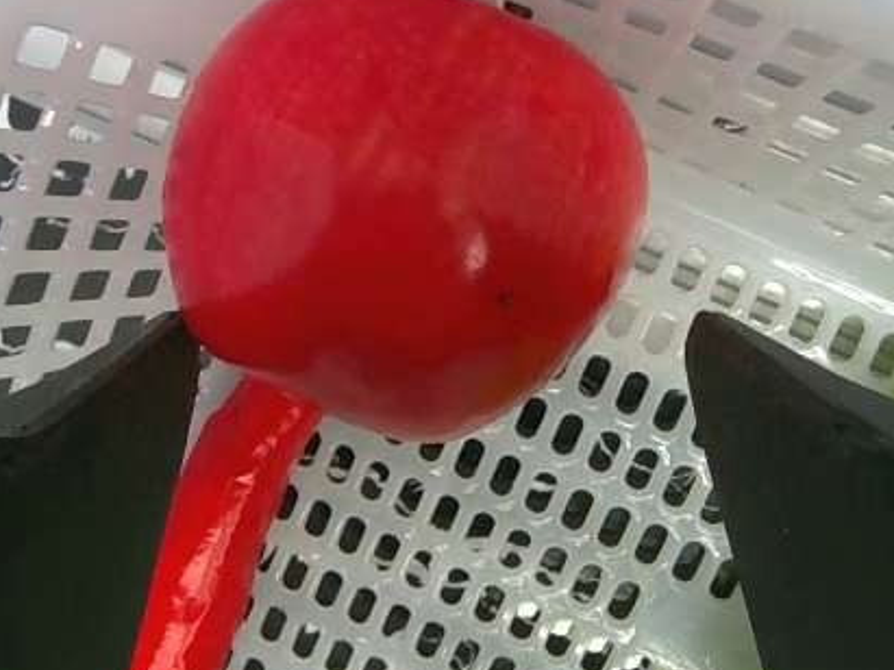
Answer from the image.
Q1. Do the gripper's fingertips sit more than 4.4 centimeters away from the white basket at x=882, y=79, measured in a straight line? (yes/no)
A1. Yes.

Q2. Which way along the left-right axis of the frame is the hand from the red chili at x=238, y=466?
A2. Right.

